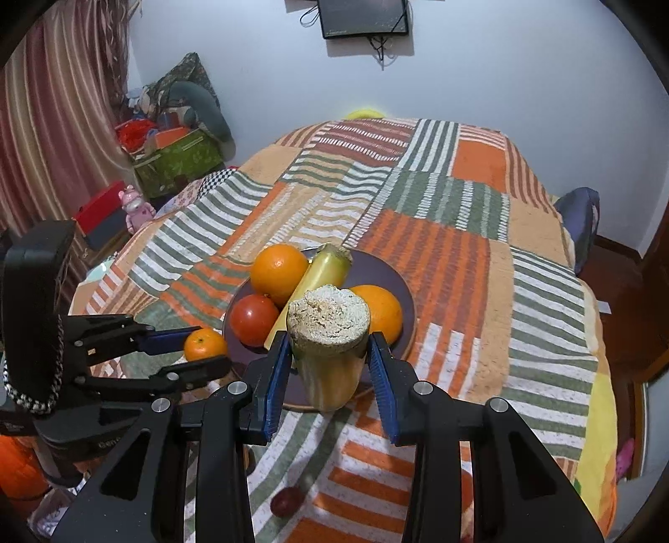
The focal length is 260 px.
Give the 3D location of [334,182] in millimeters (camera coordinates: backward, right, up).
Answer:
(-443, 13, 169)

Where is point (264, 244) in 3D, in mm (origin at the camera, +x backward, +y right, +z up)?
(-363, -91, 47)

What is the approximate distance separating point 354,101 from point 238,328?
1295 millimetres

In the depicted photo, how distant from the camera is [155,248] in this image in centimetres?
36.8

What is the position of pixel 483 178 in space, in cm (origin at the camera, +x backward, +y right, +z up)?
(-39.1, 29.0, 18.4)

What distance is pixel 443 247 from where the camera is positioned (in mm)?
313

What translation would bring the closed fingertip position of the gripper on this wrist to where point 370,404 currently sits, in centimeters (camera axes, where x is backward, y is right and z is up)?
(-6.2, 3.4, -6.8)

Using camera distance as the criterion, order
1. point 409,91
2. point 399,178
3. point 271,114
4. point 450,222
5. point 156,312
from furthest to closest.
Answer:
point 271,114
point 409,91
point 399,178
point 450,222
point 156,312

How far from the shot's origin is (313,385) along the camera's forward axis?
0.122 meters

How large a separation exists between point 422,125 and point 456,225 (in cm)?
34.3

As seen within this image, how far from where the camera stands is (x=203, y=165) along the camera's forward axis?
55.39 inches

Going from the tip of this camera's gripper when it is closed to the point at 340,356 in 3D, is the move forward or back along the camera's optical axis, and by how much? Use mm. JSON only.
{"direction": "back", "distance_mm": 26}

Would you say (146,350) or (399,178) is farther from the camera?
(399,178)

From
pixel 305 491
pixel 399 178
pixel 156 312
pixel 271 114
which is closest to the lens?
pixel 305 491

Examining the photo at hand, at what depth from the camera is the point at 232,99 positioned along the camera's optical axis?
1.238 m

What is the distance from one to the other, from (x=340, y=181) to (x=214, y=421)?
1.453 ft

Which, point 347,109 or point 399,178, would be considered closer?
point 399,178

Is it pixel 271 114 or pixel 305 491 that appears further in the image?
pixel 271 114

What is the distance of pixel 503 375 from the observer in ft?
0.589

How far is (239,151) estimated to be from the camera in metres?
1.524

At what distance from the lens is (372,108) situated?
1.092 metres

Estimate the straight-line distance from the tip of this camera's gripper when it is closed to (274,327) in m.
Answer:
0.102

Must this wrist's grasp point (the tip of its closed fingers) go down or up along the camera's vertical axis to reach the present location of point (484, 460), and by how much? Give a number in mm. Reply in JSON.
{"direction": "down", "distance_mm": 16}

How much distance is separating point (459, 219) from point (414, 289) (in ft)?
0.557

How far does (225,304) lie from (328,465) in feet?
0.696

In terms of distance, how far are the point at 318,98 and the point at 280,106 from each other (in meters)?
0.237

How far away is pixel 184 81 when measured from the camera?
1057mm
